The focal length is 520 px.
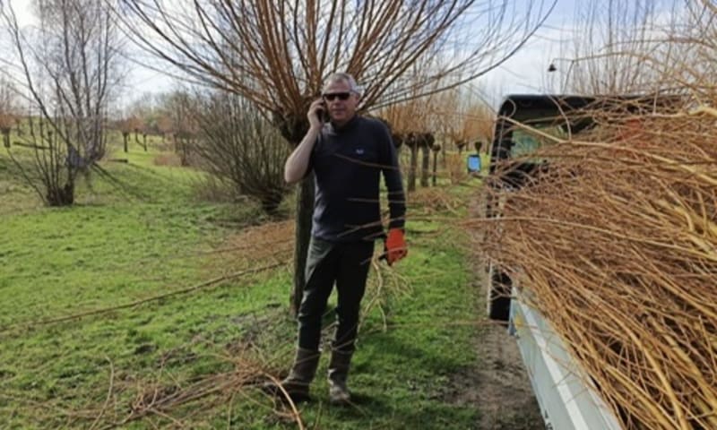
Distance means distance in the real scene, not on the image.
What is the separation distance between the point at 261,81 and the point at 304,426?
2.26 m

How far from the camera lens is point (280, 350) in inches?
152

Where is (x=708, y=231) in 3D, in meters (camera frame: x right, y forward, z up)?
(0.86, 1.29, -0.04)

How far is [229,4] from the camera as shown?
3236 mm

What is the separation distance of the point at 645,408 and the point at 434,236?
1.44 m

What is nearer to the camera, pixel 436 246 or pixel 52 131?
pixel 436 246

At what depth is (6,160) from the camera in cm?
1697

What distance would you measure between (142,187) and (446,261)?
1320 centimetres

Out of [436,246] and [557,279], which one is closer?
[557,279]

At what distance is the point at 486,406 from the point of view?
3152 mm

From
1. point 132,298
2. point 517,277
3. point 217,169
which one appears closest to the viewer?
point 517,277

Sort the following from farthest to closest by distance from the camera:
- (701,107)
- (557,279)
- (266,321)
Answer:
1. (266,321)
2. (557,279)
3. (701,107)

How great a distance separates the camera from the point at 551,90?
184 inches

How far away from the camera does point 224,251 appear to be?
5.82 m

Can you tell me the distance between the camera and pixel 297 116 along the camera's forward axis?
12.6 feet

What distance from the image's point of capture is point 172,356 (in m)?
3.81

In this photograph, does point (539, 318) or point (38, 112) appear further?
point (38, 112)

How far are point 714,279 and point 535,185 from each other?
121 cm

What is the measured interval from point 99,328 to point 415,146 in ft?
25.9

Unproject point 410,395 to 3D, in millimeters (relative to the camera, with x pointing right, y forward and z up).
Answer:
(324, 3244, -1117)

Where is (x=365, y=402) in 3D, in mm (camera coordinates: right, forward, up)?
(40, 3121, -1117)

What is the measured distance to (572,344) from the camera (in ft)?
4.92

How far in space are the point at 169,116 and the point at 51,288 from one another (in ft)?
40.6
